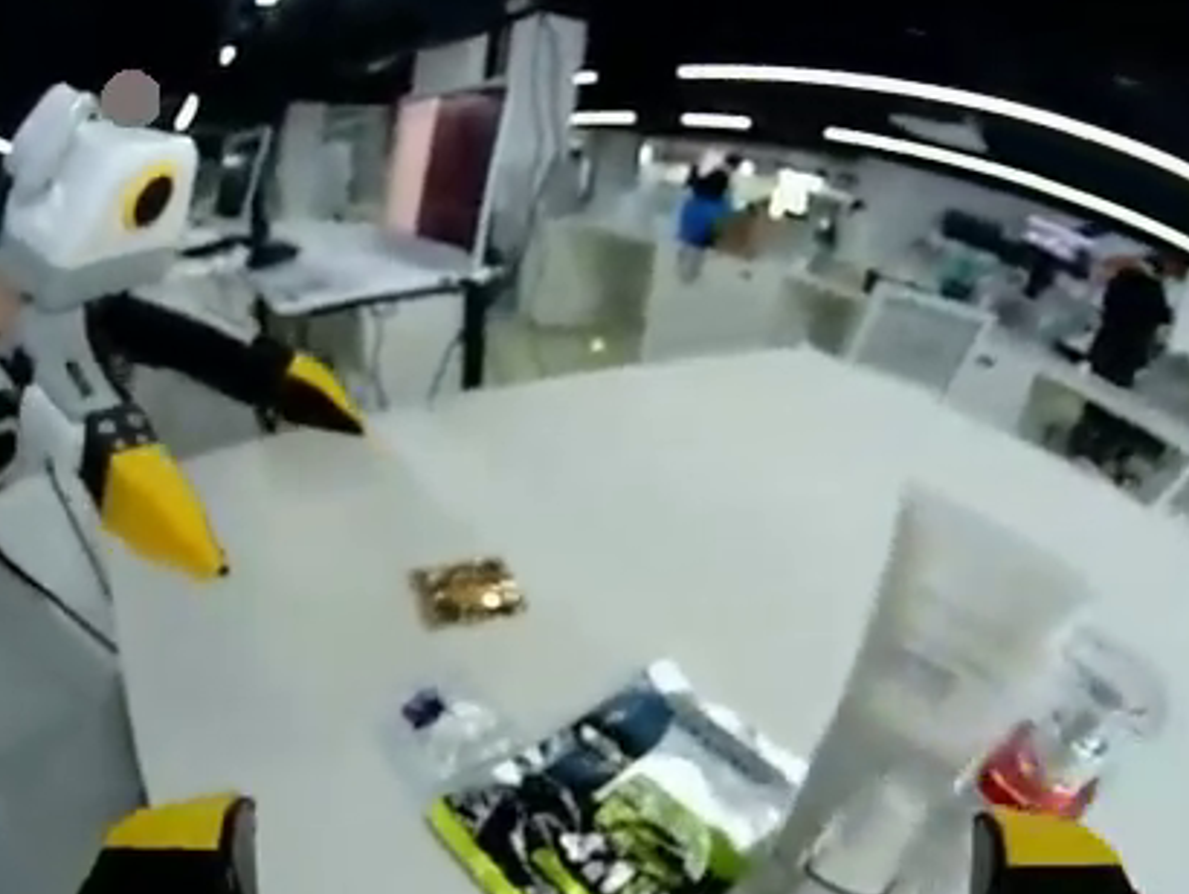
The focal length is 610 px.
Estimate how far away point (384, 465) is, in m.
0.523
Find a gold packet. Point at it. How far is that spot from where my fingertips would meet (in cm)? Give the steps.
Where the fingertips would meet: pixel (665, 774), depth: about 12.8 cm
Gold packet: pixel (471, 590), depth: about 38.8 cm
Ahead = object depth - fingertip depth = 38.8 - 12.8 = 26.0 cm
Right of the fingertips: about -10.4 cm
Down from the fingertips: about -1.3 cm
Total distance = sqrt(ahead^2 + right^2 + down^2) = sqrt(26.0^2 + (-10.4)^2 + (-1.3)^2) = 28.0 cm
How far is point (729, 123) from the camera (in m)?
3.798
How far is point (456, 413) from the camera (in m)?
0.640
